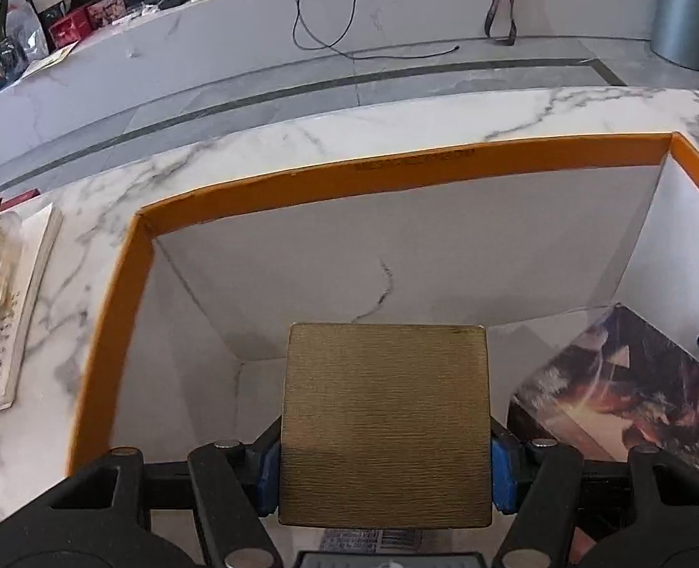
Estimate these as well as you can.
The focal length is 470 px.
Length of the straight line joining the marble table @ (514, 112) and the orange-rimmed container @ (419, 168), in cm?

25.6 cm

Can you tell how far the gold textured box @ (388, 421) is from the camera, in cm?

11.6 cm

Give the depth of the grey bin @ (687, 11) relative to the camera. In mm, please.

1032 mm

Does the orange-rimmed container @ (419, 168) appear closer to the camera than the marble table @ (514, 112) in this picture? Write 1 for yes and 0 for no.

1

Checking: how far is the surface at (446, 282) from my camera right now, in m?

0.197 m

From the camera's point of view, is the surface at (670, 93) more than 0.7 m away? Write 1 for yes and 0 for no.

0

